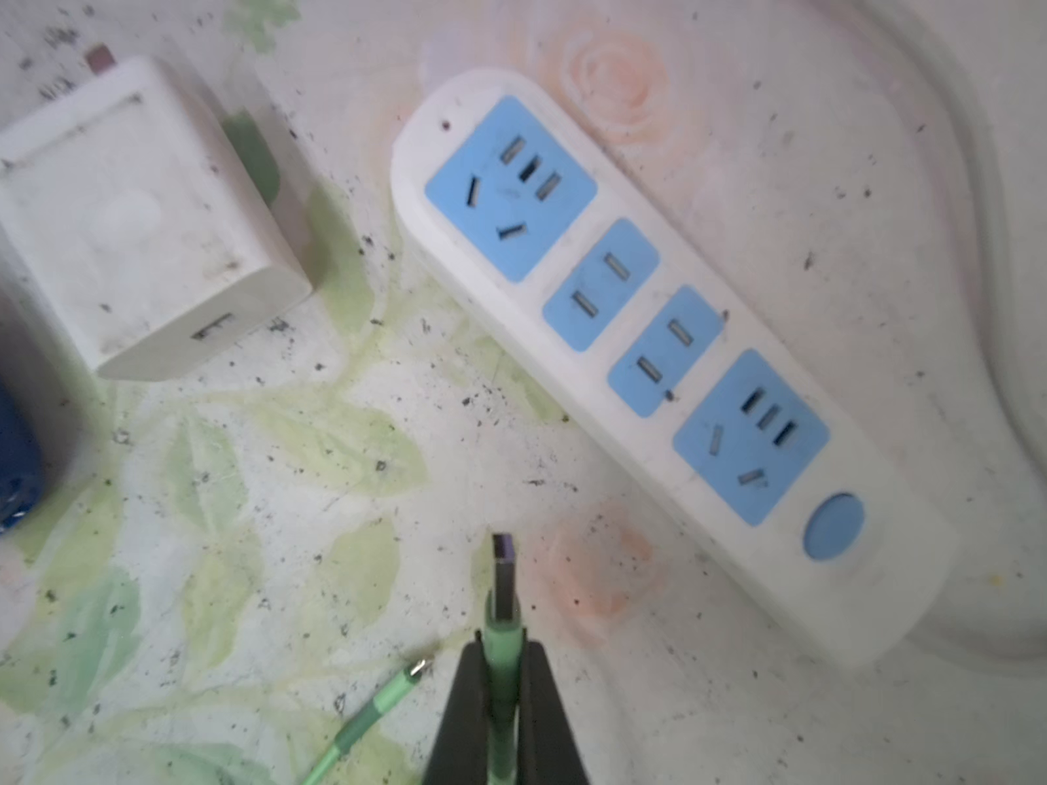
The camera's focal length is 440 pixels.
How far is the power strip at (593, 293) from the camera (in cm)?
12.0
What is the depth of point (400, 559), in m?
0.146
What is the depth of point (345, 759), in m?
0.144
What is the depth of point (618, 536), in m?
0.152
